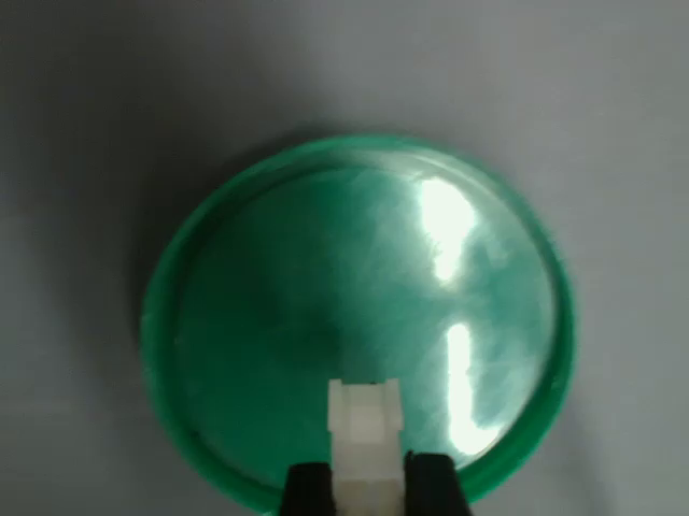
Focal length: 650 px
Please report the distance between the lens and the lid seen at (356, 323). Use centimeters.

14.2 centimeters.

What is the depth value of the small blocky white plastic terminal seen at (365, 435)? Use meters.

0.101 meters.

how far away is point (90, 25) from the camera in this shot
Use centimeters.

Maybe 12.5 centimeters.

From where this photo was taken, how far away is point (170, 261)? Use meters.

0.134 meters, roughly.

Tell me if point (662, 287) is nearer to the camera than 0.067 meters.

no

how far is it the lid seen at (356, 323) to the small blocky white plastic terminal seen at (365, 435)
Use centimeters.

Roughly 4.3 centimeters in a straight line.

